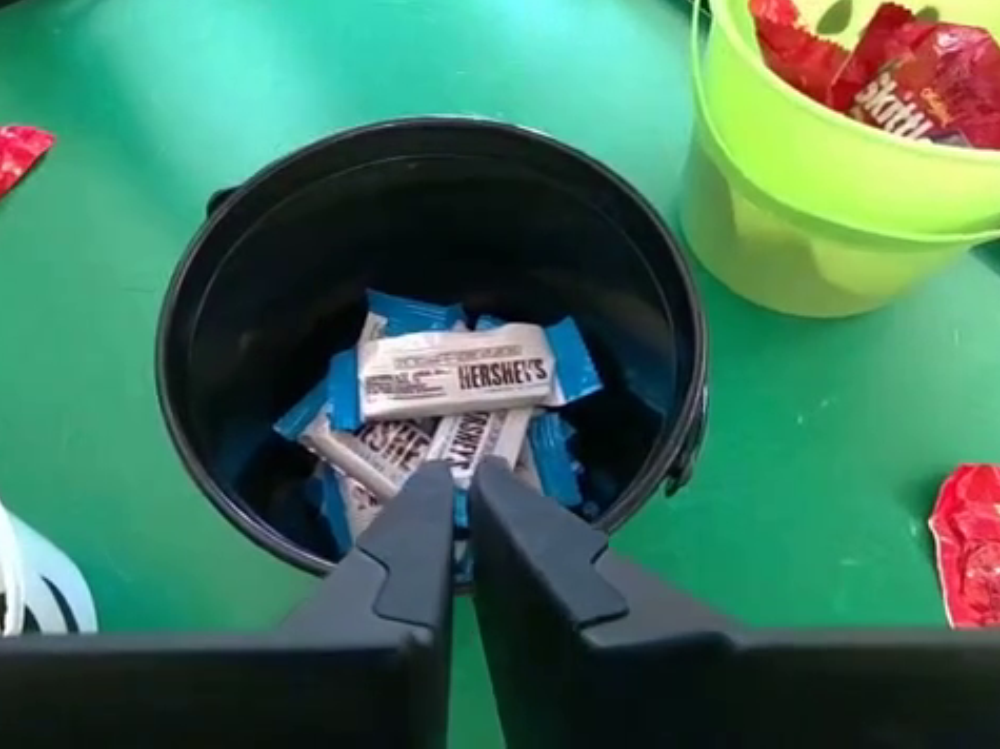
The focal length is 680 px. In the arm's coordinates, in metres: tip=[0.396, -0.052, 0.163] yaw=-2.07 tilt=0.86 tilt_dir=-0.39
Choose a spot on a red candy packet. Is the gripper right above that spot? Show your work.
Red candy packet: at (994, 524)
Spot straight below the gripper: (481, 633)
Offset right in the picture ~ 0.191 m
Offset up in the picture ~ 0.036 m
Picture right, in the arm's axes = (cos(yaw), sin(yaw)) = (cos(-2.07), sin(-2.07)) = (-0.479, -0.878)
Picture up, in the arm's axes = (-sin(yaw), cos(yaw)) = (0.878, -0.479)
Move = offset right * picture right + offset up * picture up = 0.191 * (-0.479, -0.878) + 0.036 * (0.878, -0.479) = (-0.060, -0.185) m
Goal = tip + move = (0.396, -0.052) + (-0.060, -0.185) = (0.336, -0.237) m
Distance to move = sqrt((-0.060)**2 + (-0.185)**2) = 0.194 m
Lined up (within 0.02 m)? 0.194 >= 0.02, so no
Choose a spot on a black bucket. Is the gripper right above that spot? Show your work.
Black bucket: at (443, 211)
Spot straight below the gripper: (481, 633)
Offset right in the picture ~ -0.006 m
Offset up in the picture ~ 0.131 m
Picture right, in the arm's axes = (cos(yaw), sin(yaw)) = (cos(-2.07), sin(-2.07)) = (-0.479, -0.878)
Picture up, in the arm's axes = (-sin(yaw), cos(yaw)) = (0.878, -0.479)
Move = offset right * picture right + offset up * picture up = -0.006 * (-0.479, -0.878) + 0.131 * (0.878, -0.479) = (0.118, -0.057) m
Goal = tip + move = (0.396, -0.052) + (0.118, -0.057) = (0.514, -0.109) m
Distance to move = sqrt(0.118**2 + (-0.057)**2) = 0.131 m
Lined up (within 0.02 m)? 0.131 >= 0.02, so no
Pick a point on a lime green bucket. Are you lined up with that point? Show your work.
Lime green bucket: at (878, 179)
Spot straight below the gripper: (481, 633)
Offset right in the picture ~ 0.129 m
Offset up in the picture ~ 0.117 m
Picture right, in the arm's axes = (cos(yaw), sin(yaw)) = (cos(-2.07), sin(-2.07)) = (-0.479, -0.878)
Picture up, in the arm's axes = (-sin(yaw), cos(yaw)) = (0.878, -0.479)
Move = offset right * picture right + offset up * picture up = 0.129 * (-0.479, -0.878) + 0.117 * (0.878, -0.479) = (0.041, -0.169) m
Goal = tip + move = (0.396, -0.052) + (0.041, -0.169) = (0.437, -0.221) m
Distance to move = sqrt(0.041**2 + (-0.169)**2) = 0.174 m
Lined up (within 0.02 m)? 0.174 >= 0.02, so no
